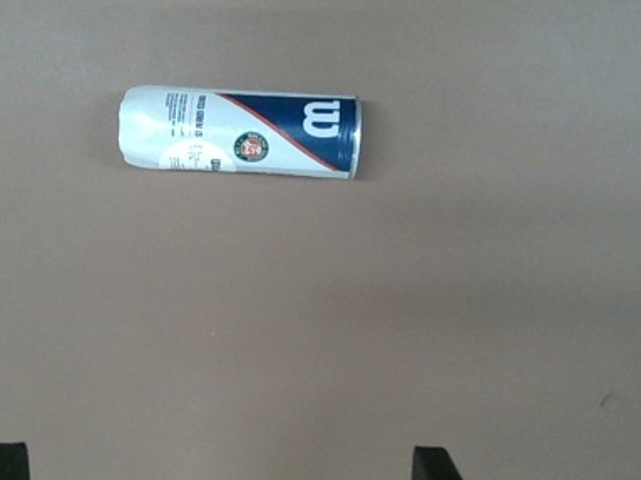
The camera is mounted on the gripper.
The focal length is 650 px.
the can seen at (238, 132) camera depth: 55.8 cm
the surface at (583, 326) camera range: 68.6 cm
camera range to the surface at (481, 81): 63.1 cm
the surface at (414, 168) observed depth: 64.2 cm
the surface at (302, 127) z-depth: 56.0 cm
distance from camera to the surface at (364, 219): 64.9 cm
